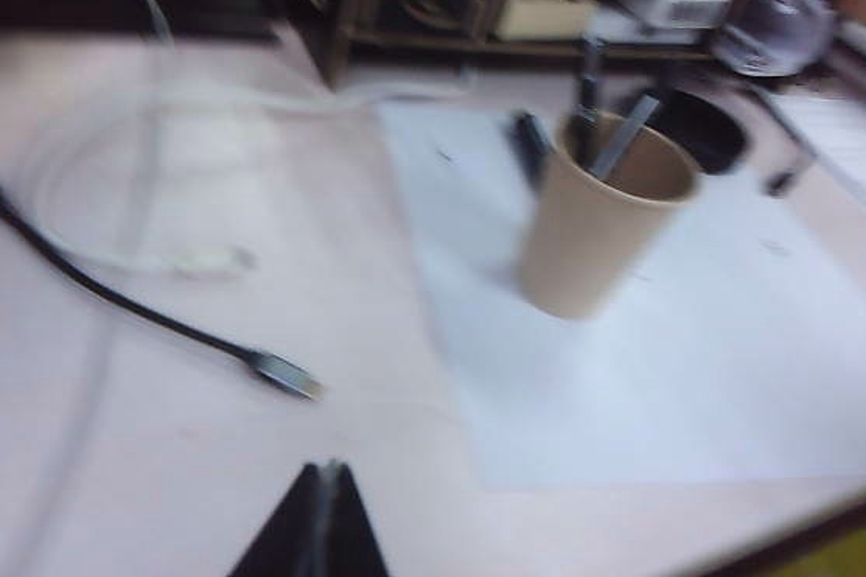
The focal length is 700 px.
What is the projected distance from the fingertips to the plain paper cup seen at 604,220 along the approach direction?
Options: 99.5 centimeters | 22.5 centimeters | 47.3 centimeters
22.5 centimeters
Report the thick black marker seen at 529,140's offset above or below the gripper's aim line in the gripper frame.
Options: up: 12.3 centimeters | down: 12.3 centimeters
down: 12.3 centimeters
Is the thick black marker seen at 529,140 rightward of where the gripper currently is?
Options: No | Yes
Yes
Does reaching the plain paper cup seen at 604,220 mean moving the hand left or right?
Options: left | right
right
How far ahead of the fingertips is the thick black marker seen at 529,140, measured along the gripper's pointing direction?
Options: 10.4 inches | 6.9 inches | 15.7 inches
15.7 inches
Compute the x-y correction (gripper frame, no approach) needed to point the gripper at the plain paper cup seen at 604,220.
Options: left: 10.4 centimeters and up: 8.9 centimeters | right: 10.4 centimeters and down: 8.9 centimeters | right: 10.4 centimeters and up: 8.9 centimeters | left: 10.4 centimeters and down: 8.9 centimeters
right: 10.4 centimeters and down: 8.9 centimeters
